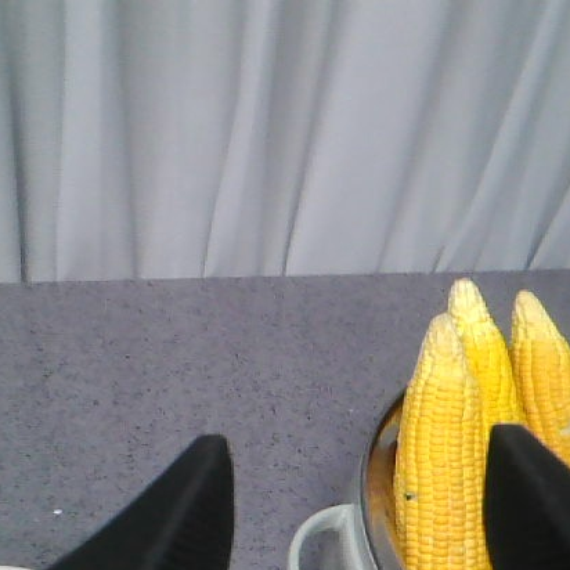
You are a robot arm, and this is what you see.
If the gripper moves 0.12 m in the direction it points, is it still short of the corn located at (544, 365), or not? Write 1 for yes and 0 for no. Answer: 1
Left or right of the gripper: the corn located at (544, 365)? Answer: right
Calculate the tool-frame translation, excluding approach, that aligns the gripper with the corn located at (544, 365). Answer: right 0.114 m; down 0.110 m
